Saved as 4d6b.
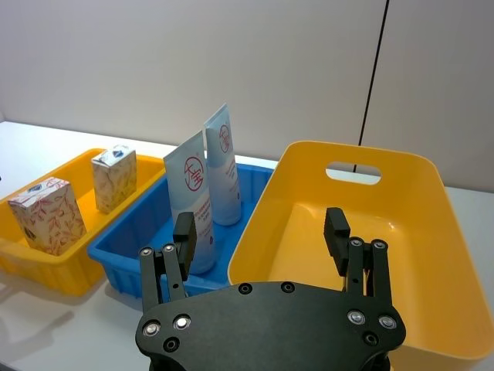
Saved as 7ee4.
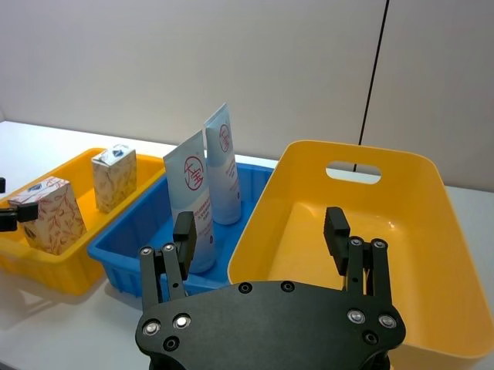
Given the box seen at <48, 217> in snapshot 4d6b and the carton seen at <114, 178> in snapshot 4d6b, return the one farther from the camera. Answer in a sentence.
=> The carton is further.
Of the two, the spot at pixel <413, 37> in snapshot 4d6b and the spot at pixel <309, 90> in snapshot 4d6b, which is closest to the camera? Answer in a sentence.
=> The spot at pixel <413, 37> in snapshot 4d6b is closer.
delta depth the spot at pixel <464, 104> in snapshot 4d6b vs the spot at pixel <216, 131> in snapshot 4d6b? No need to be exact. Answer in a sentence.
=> Depth difference is 13 cm.
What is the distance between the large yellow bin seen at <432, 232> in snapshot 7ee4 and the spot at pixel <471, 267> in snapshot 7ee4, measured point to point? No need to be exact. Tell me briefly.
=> Around 11 cm.
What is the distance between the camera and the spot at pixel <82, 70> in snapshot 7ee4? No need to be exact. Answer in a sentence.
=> The camera is 68 cm from the spot at pixel <82, 70> in snapshot 7ee4.
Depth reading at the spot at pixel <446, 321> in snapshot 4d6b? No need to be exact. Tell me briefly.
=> Somewhere near 27 cm.
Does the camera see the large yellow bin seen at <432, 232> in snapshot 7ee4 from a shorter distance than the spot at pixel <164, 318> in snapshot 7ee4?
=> no
